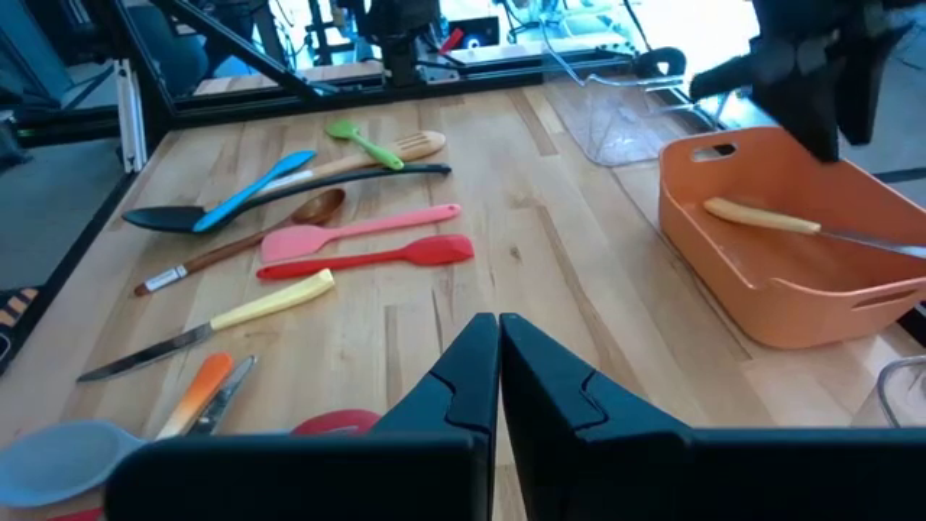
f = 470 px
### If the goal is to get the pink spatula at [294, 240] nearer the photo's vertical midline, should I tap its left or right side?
left

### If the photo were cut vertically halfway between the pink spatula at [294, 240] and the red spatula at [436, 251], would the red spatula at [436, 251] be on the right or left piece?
right

